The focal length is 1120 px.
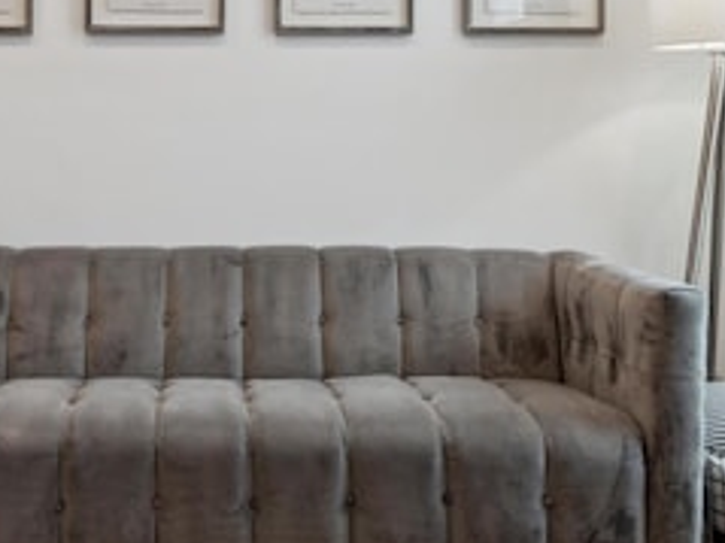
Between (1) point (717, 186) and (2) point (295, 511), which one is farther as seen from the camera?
(1) point (717, 186)

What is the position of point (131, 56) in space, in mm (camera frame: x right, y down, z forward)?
(-699, -652, 3312)

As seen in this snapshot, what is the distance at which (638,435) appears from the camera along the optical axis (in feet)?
8.78

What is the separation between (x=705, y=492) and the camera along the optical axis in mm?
2830

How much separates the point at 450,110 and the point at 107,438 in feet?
5.09

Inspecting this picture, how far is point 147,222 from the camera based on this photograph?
11.1 feet

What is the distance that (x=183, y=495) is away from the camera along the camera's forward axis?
251cm

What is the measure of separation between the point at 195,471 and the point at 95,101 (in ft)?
4.31

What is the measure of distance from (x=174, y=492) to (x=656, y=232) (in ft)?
5.95

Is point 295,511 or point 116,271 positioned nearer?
point 295,511

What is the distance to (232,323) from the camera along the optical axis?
308 cm

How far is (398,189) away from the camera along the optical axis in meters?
3.48

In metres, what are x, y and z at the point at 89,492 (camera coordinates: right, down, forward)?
(-0.60, 0.48, 2.48)

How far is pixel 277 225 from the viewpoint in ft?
11.3

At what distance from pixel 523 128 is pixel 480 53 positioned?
27cm

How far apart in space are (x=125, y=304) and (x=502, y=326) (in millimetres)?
1025

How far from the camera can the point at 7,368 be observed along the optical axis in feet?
9.70

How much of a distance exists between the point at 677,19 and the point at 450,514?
1432 millimetres

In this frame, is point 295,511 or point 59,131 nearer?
point 295,511

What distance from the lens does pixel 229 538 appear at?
2537 millimetres

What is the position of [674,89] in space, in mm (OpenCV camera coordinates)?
(943, -566, 3567)
